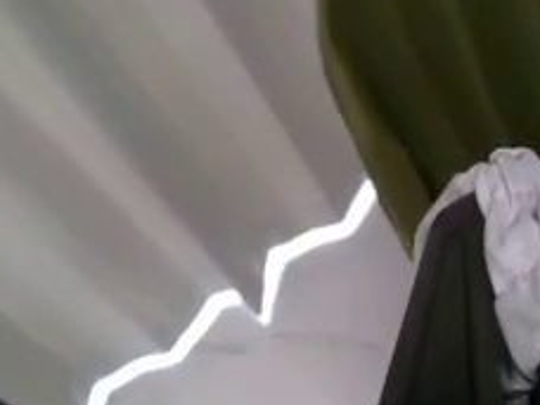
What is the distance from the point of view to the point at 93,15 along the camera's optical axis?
3.714 ft

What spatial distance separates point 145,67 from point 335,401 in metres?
0.612

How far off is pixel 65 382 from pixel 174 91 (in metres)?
0.568

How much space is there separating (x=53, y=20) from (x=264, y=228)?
1.734 feet

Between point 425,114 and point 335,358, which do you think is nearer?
point 425,114

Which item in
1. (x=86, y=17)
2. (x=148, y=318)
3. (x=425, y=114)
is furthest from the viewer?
(x=148, y=318)

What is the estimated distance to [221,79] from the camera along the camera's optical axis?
1266 mm

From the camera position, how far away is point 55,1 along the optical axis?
3.619 ft

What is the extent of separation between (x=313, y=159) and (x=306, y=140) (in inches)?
1.81

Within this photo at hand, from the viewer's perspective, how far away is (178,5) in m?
1.174

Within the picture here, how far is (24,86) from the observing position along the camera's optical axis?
1.147 metres

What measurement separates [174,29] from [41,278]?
45.3 centimetres

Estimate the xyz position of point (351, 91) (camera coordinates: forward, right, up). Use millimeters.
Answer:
(417, 45, 60)

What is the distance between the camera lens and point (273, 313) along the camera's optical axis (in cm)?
147.0

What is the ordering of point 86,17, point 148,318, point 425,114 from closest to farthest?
point 425,114
point 86,17
point 148,318

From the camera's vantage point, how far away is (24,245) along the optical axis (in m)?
1.273

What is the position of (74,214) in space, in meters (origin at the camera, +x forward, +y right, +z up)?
(1.281, -0.293, -0.021)

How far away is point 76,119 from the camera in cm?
120.2

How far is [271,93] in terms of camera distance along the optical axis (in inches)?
51.76

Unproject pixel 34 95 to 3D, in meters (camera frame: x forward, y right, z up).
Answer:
(1.159, -0.315, 0.146)

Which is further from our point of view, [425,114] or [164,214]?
[164,214]

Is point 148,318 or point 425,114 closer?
point 425,114

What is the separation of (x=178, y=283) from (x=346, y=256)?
0.313 m
